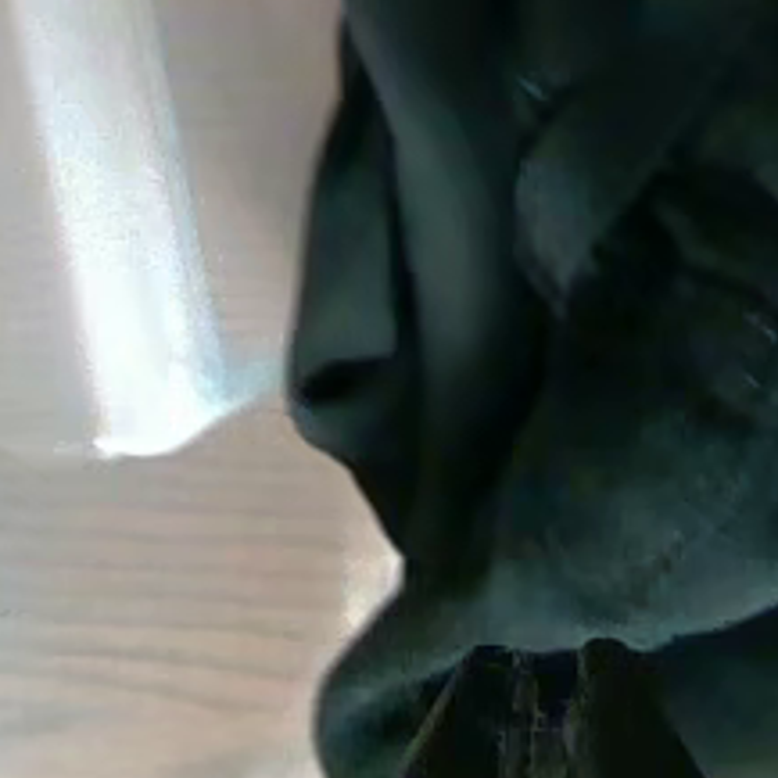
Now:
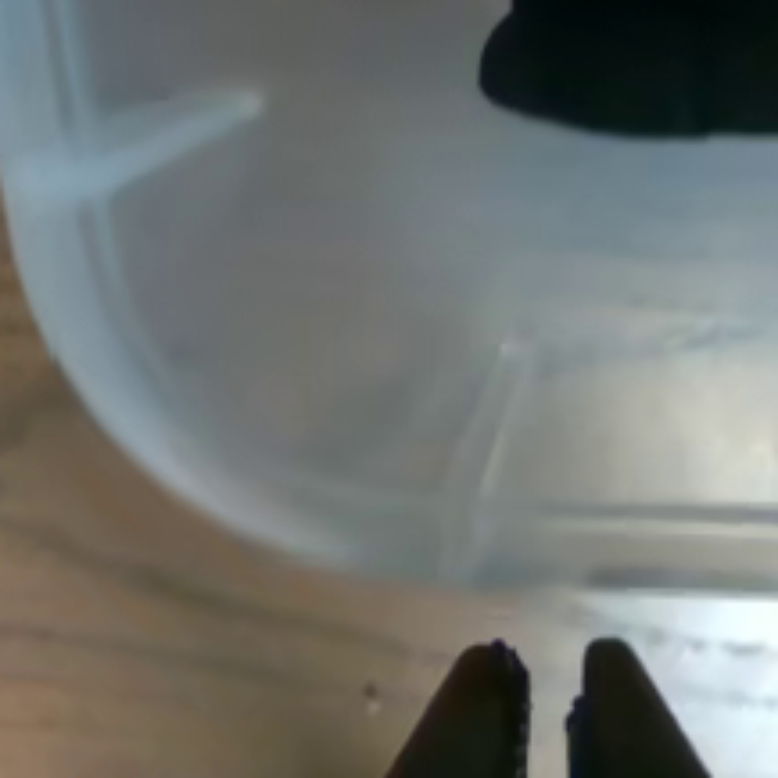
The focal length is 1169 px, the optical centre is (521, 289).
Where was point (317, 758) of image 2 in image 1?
out of view
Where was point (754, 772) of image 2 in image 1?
out of view
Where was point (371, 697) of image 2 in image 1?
out of view
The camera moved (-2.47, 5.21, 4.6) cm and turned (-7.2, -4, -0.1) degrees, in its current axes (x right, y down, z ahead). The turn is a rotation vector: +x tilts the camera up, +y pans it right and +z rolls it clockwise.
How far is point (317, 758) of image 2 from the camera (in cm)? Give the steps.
Same point in image 1: out of view, so can't triangulate
Estimated depth ≈ 27.6 cm
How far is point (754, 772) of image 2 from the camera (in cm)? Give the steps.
Same point in image 1: out of view, so can't triangulate
Estimated depth ≈ 25.5 cm
